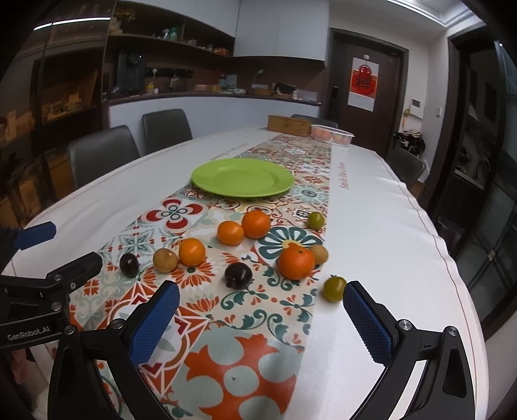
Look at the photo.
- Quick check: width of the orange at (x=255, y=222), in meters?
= 0.036
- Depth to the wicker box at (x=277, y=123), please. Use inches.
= 42.5
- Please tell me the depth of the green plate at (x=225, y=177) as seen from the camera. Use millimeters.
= 432
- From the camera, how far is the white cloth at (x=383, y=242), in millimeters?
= 292
